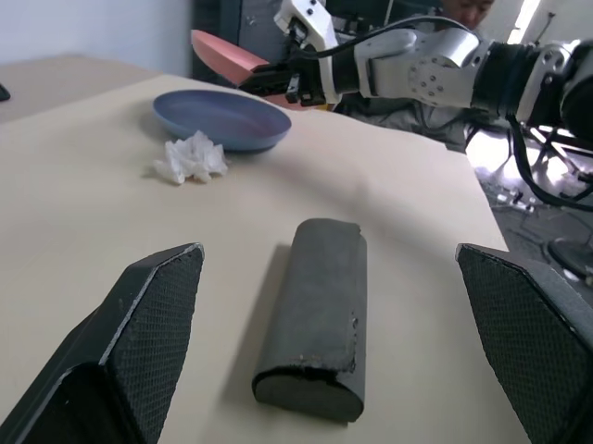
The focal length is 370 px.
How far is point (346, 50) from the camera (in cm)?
37.1
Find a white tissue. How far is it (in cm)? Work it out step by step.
Location: (195, 157)
Edges: (157, 172), (222, 149)
Apparent size = sqrt((222 - 157)^2 + (172 - 149)^2) = 69 px
Actual size: about 7.8 cm
Depth = focal length * actual size / apparent size = 370 * 7.8 / 69 = 41.8 cm
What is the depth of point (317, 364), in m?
0.19
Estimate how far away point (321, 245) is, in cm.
29.1
